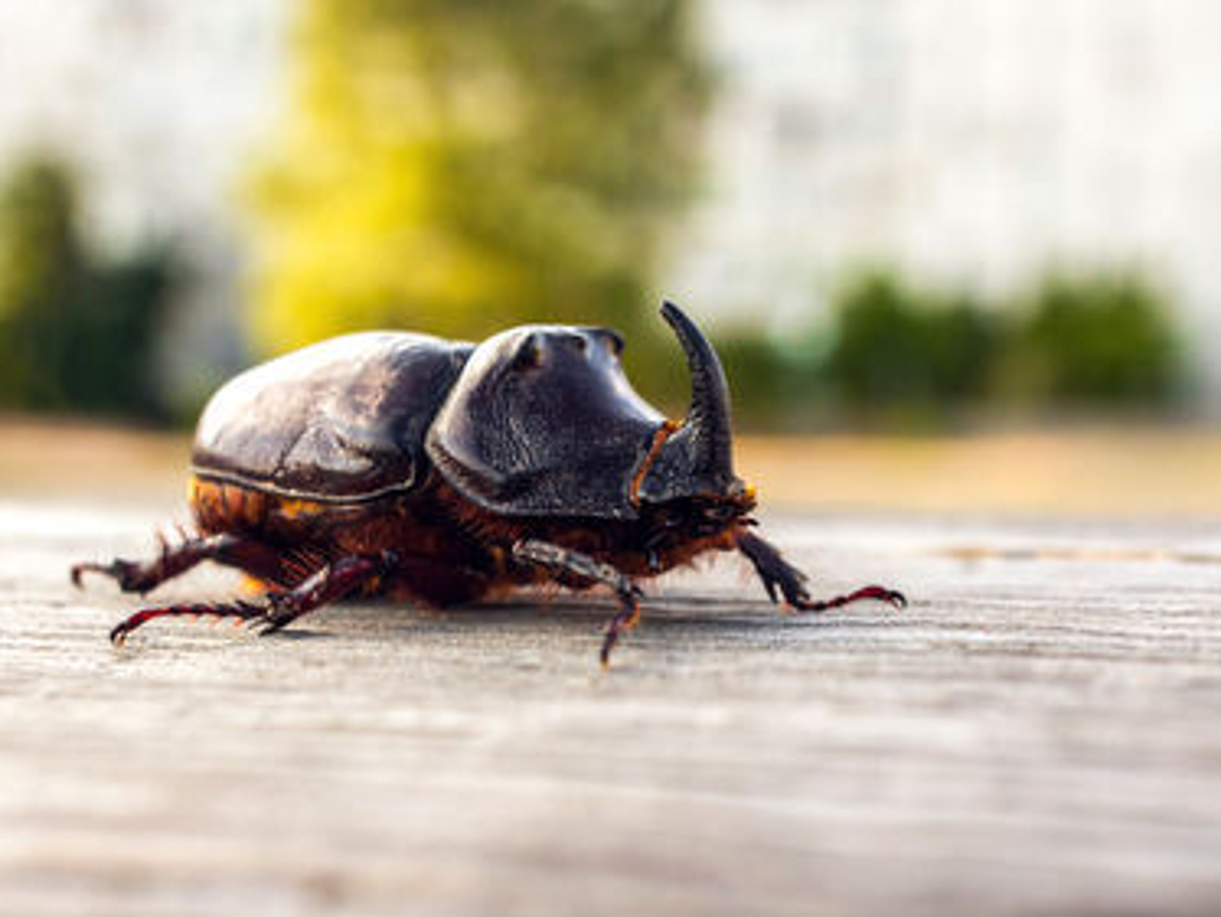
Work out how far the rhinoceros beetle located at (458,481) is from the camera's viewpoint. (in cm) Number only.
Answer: 7.2
